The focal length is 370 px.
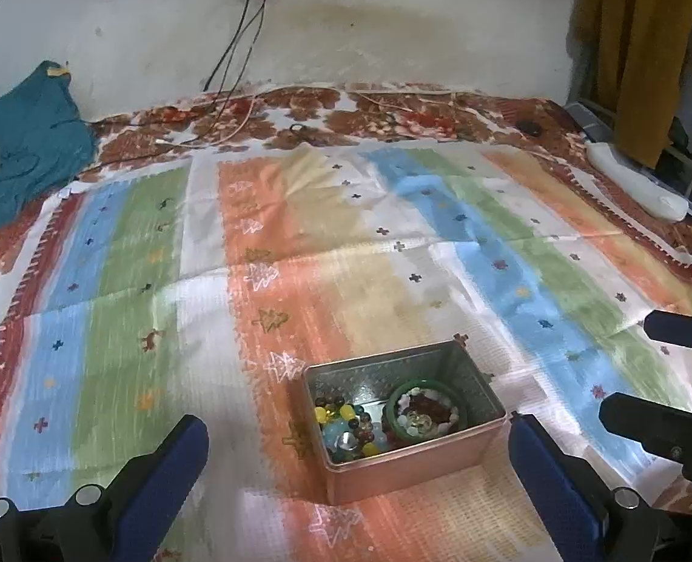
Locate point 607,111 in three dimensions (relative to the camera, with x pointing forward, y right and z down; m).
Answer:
(1.054, 0.975, -0.677)

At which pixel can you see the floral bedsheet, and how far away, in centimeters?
[412, 110], 101.4 centimeters

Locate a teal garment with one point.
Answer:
[24,147]

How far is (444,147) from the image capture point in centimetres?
89.7

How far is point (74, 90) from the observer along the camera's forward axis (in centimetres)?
80.4

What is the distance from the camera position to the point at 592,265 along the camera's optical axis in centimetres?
55.3

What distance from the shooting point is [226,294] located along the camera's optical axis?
42.8 cm

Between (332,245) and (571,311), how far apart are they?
0.35 metres

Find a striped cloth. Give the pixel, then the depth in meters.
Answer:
(206,304), 0.412 meters

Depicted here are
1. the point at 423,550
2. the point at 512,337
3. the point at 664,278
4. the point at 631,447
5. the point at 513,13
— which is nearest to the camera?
the point at 423,550

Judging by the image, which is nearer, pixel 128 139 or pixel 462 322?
pixel 462 322

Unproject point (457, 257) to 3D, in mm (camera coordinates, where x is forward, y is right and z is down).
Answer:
(517, 159, -35)

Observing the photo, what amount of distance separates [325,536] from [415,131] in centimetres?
96.6

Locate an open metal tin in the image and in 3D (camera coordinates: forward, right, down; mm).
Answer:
(475,383), at (288, 108, 84)

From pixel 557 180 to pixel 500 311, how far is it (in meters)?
0.63

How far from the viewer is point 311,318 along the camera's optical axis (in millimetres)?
416

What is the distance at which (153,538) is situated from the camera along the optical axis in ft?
0.21

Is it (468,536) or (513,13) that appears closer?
(468,536)

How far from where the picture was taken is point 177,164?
718mm

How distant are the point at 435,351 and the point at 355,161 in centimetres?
55.0

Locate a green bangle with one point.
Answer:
[426, 413]

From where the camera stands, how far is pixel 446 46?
103.8cm
